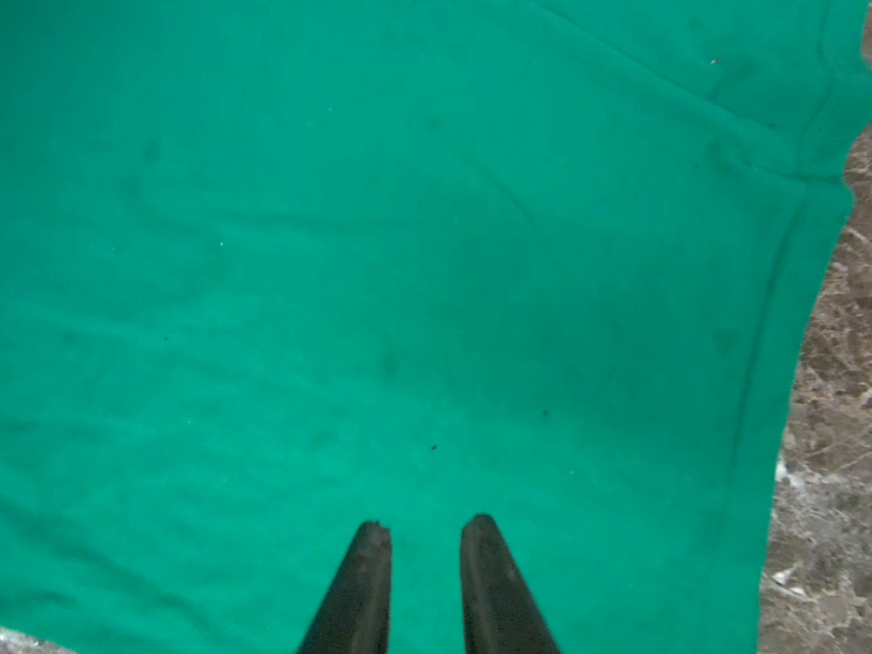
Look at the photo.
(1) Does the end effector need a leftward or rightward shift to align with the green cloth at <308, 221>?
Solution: left
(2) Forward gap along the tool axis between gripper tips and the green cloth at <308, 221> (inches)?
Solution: roughly 5.4 inches
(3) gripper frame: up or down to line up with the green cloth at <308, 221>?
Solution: up
